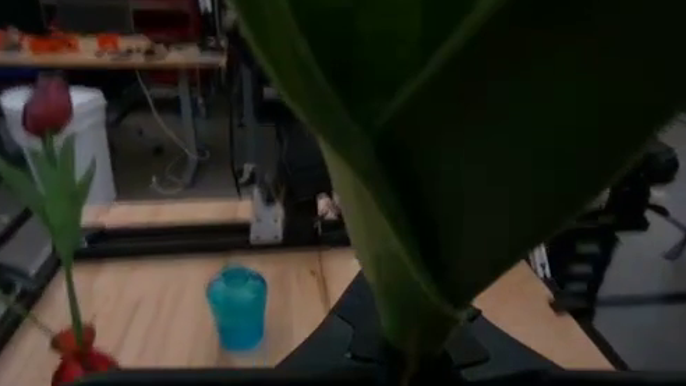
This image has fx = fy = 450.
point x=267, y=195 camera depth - 0.827 m
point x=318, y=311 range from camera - 0.610 m
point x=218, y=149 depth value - 3.231 m
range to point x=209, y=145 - 3.271 m
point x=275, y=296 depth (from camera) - 0.634 m
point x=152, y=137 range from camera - 3.384 m
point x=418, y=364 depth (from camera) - 0.076 m
